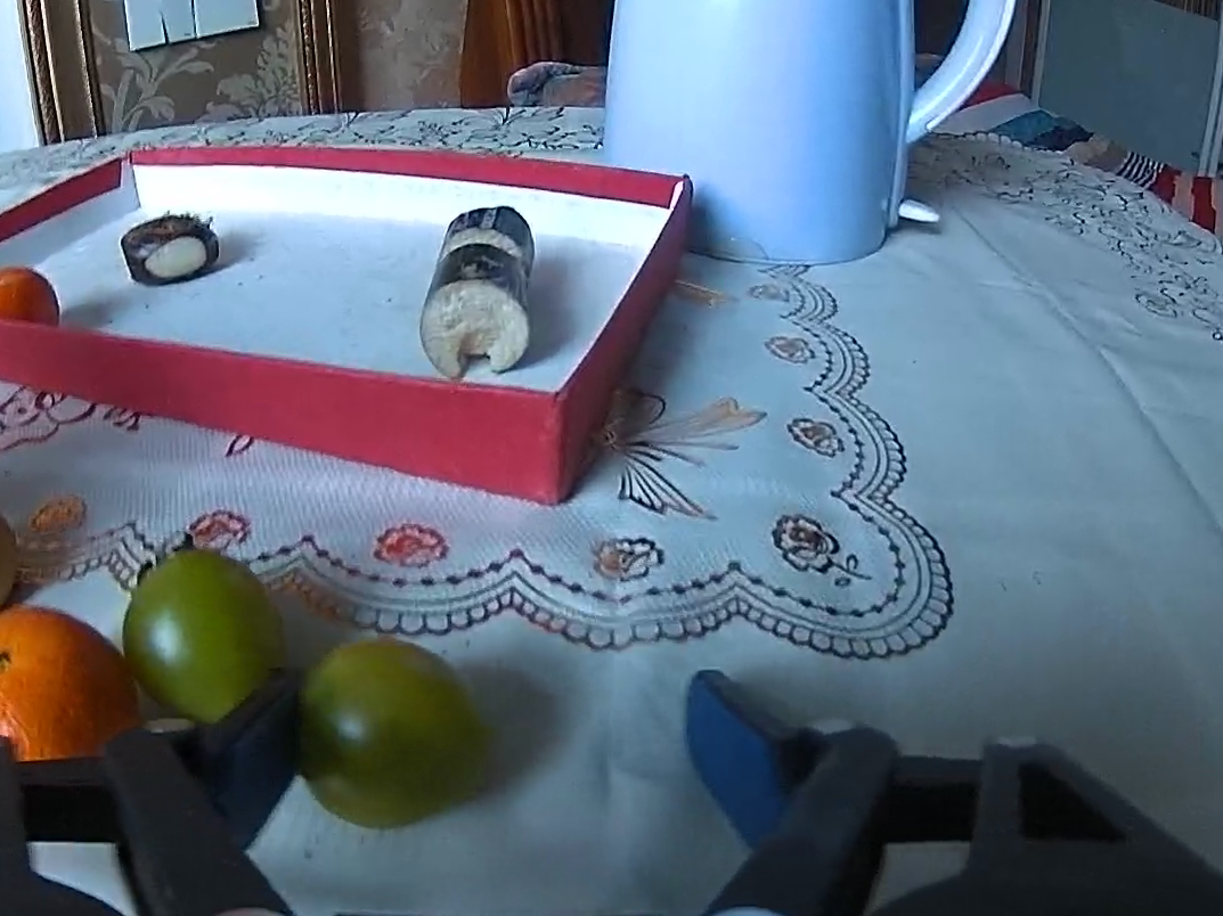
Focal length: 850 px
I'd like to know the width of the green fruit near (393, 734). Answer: Just about 28mm.
